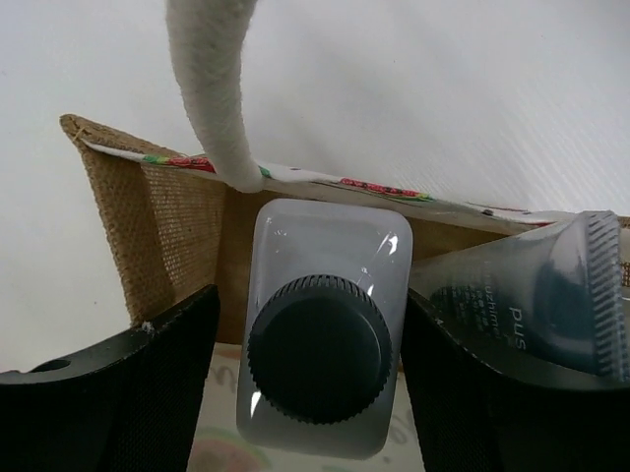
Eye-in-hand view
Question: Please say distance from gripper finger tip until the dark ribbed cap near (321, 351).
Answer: 59 millimetres

